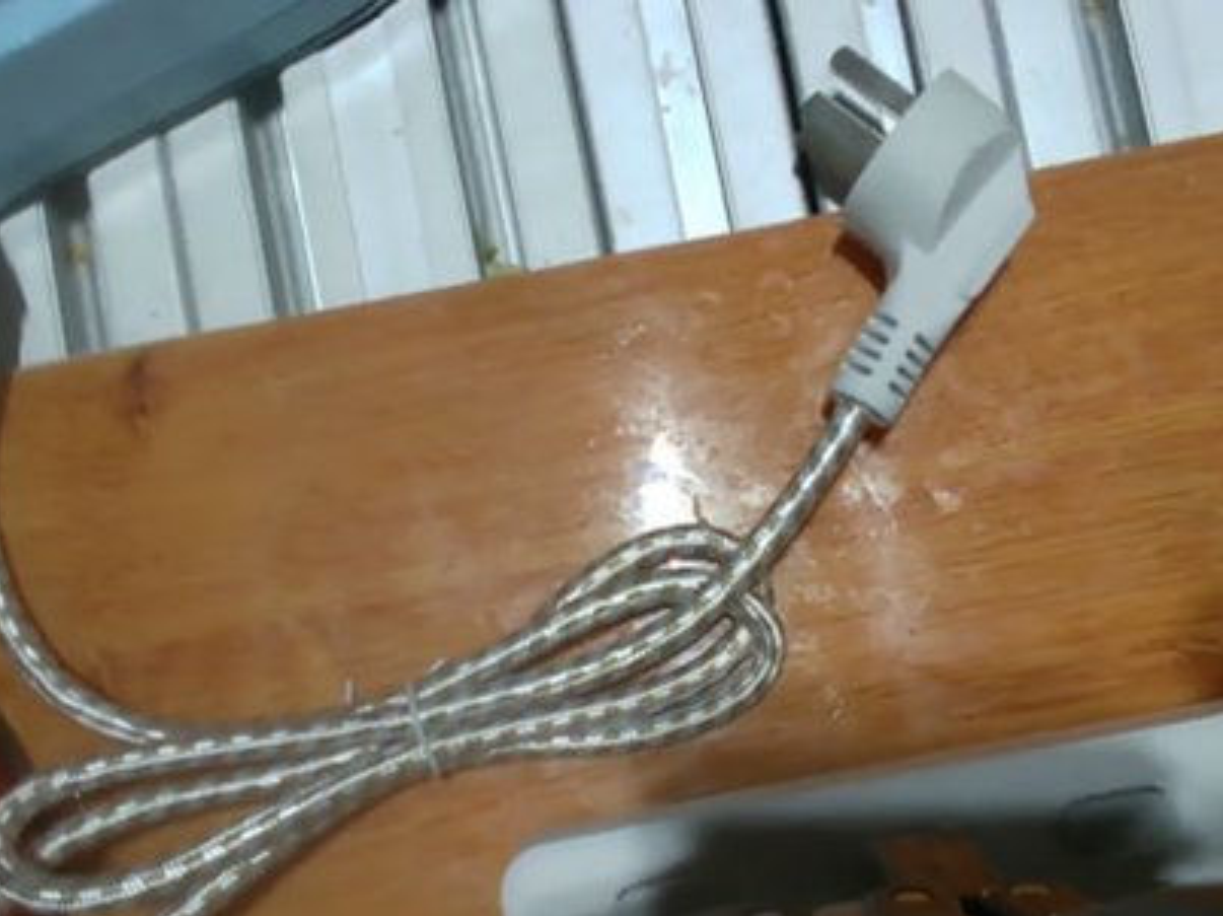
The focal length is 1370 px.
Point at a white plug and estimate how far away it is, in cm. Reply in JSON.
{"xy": [914, 153], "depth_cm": 25.9}
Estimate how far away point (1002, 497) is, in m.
0.29
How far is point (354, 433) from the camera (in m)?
0.29
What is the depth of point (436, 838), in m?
0.28
